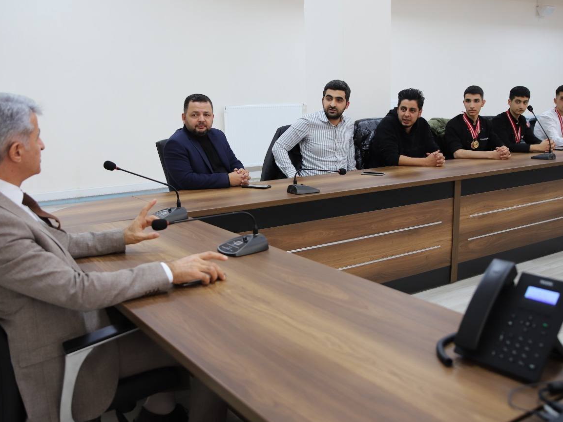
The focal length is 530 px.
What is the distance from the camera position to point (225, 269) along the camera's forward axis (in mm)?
1655

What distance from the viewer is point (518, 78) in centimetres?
1037

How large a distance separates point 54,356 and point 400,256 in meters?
2.34

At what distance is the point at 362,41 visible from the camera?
4714mm

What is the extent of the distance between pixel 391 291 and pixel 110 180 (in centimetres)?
554

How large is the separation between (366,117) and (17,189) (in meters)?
3.83

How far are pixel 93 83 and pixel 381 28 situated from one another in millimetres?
3391

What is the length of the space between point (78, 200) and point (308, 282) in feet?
17.4

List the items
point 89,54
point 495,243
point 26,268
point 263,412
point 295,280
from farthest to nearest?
point 89,54 → point 495,243 → point 295,280 → point 26,268 → point 263,412

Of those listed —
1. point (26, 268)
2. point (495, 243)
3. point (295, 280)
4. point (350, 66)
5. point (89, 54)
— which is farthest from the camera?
point (89, 54)

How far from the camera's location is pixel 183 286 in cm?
152

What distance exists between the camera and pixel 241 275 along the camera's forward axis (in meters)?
1.59

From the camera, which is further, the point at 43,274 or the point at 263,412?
the point at 43,274

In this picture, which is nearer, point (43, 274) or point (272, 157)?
point (43, 274)

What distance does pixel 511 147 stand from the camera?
15.6 ft

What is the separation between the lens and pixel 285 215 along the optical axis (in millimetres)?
2815

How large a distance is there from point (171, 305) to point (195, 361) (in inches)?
13.4

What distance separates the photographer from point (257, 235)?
6.23 feet

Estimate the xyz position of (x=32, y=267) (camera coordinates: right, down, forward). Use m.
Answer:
(-0.61, 0.14, 1.27)

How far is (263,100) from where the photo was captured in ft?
24.3

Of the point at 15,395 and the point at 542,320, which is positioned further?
the point at 15,395

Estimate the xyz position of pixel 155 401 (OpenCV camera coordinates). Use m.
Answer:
(-0.46, 0.70, 1.92)

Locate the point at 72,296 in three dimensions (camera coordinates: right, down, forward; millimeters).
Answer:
(-528, 217, 1314)
